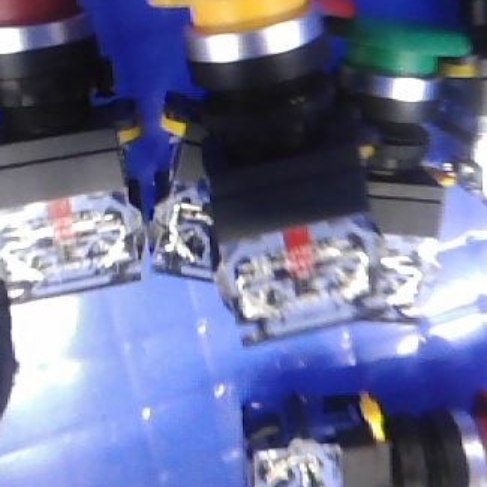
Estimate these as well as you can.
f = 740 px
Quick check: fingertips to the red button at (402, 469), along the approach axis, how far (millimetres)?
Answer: About 64 mm, forward only.
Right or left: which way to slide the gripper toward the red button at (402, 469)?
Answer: Pretty sure it's right.
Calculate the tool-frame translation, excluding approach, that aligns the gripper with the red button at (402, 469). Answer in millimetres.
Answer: The gripper should go 36 mm to the right and 85 mm down.
